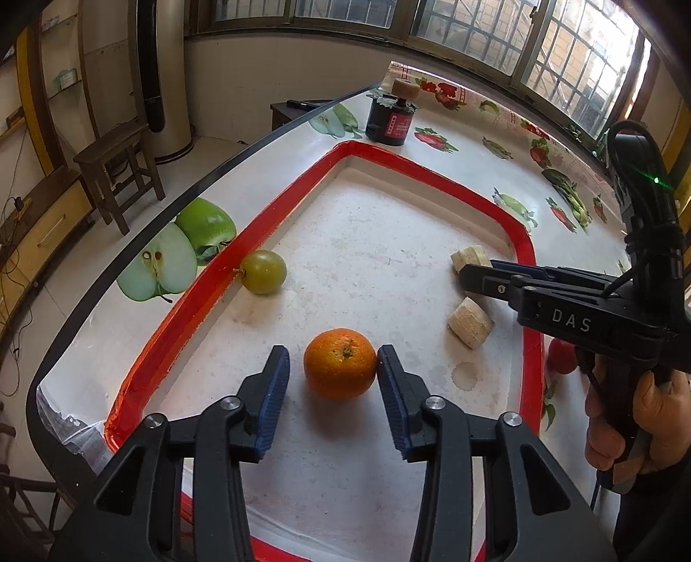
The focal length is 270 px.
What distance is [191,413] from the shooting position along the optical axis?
113 mm

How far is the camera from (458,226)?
233 millimetres

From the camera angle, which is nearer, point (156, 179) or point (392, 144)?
point (392, 144)

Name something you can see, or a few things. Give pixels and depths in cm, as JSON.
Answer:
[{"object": "green fruit", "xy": [264, 273], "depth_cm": 14.6}, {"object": "orange", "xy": [340, 363], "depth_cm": 11.2}, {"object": "red-rimmed tray", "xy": [430, 176], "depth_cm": 23.1}]

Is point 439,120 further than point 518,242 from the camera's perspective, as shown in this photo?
Yes

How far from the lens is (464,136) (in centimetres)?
41.2

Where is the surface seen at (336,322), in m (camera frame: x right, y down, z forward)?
(0.003, 0.023, 0.157)

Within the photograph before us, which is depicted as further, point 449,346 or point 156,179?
point 156,179

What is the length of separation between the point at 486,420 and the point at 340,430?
2.98 inches

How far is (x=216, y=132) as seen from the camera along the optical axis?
1.62 meters

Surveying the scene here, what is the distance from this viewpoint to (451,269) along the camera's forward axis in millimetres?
198

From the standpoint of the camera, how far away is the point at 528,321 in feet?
0.33

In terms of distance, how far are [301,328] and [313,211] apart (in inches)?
4.03

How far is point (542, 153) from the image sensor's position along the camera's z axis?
0.45 meters

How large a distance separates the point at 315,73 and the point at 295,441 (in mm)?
1586

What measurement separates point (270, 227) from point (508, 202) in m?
0.32

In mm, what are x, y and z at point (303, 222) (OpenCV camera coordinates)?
(-22, -47, 201)

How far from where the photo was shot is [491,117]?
43.8 centimetres
